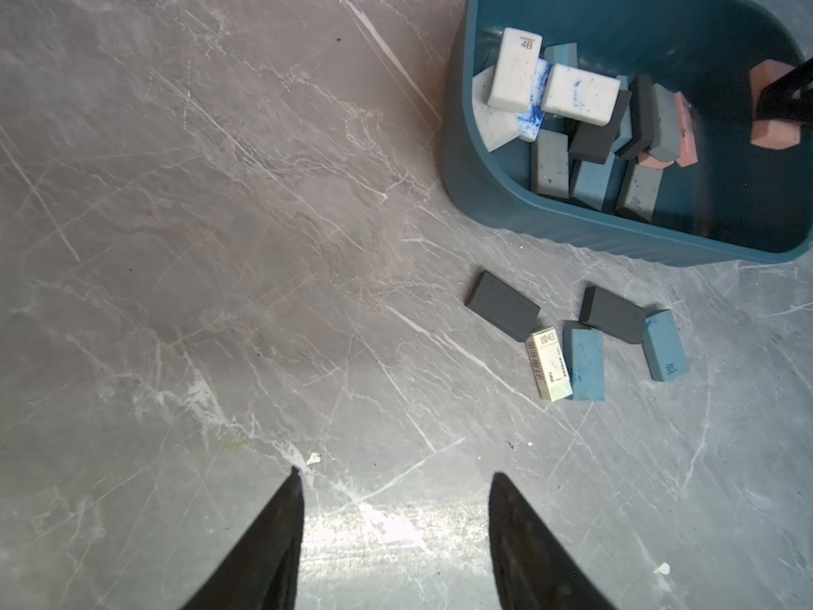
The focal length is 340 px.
Prompt: If you pan a magnifier downward starting at the photo's top edge, which of the white eraser at pixel (509,96) or the dark grey eraser at pixel (496,301) does it pass over first?
Response: the white eraser

Prompt: If the dark teal storage box at pixel (743,197) must leave the photo by the nearest side, which way does it travel, right or left?
Response: right

Prompt: If the blue eraser at pixel (662,341) and the white eraser at pixel (509,96) traded places, would the white eraser at pixel (509,96) end up to the right or left of the blue eraser at pixel (662,341)?
Response: right

Prompt: If the blue eraser at pixel (662,341) and the dark grey eraser at pixel (496,301) got mixed up and traded places, where would the dark grey eraser at pixel (496,301) sit relative to the blue eraser at pixel (662,341) afterward, right or left?
Response: right

Prompt: Swiping the dark grey eraser at pixel (496,301) toward the gripper: right or left, from the camera's view?
Response: left

